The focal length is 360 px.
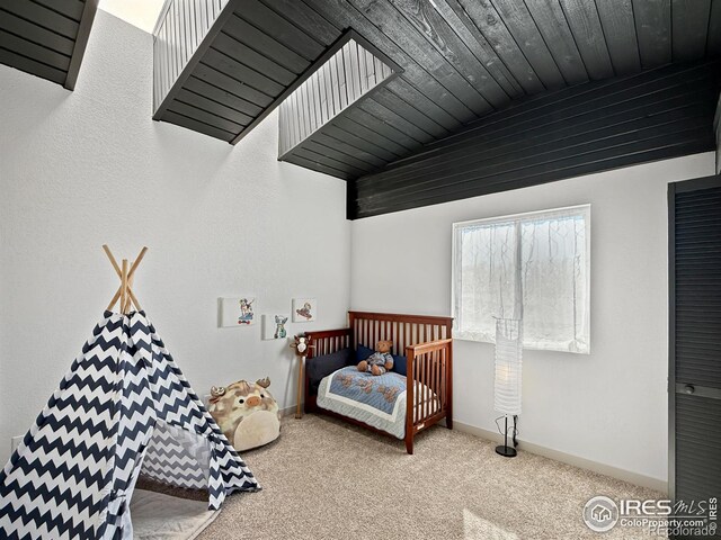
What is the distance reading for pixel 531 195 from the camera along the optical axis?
3.02 meters

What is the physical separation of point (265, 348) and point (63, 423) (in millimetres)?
1898

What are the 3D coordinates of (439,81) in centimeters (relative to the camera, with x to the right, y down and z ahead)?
(61, -144, 276)

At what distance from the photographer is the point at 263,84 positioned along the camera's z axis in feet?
8.73

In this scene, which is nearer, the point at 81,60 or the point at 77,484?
the point at 77,484

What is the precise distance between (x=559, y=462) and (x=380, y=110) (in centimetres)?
320

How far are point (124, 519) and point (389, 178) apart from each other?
356cm

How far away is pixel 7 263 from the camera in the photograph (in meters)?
2.32

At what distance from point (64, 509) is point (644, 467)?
3.39 m

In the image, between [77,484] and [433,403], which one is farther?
[433,403]

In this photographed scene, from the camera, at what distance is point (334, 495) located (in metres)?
2.31

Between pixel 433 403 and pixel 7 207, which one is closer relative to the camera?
pixel 7 207

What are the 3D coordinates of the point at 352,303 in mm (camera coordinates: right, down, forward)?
(-106, 415, 4508)

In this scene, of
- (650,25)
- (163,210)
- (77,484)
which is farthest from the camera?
(163,210)

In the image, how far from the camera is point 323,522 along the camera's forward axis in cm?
205

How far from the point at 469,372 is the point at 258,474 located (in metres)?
1.98

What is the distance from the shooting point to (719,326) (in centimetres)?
176

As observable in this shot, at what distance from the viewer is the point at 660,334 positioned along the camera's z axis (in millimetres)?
2400

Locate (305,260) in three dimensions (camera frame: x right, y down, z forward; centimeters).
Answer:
(-61, -11, 405)

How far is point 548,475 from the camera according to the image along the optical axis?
8.45ft

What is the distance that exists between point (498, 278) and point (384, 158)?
1.78 metres

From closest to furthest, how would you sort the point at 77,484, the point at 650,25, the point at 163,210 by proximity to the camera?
1. the point at 77,484
2. the point at 650,25
3. the point at 163,210

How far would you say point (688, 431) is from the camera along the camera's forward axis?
182 centimetres
